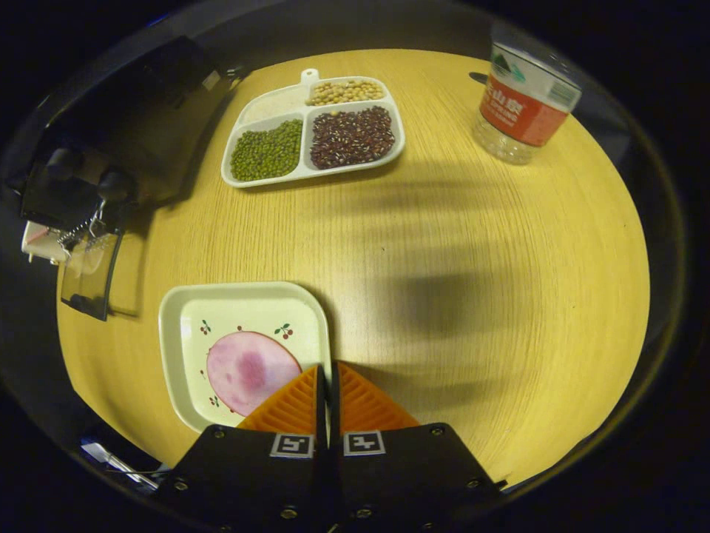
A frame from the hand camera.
3D dist pixel column 438, row 175 to pixel column 188, row 132	25 centimetres
the plate seen at column 180, row 325 depth estimate	16 centimetres
Euclidean distance pixel column 317, row 386 to the plate seen at column 180, row 325	14 centimetres
pixel column 465, row 414 camera range	12 centimetres
range to pixel column 146, row 255	19 centimetres
line length pixel column 484, row 317 to pixel column 441, row 408	7 centimetres
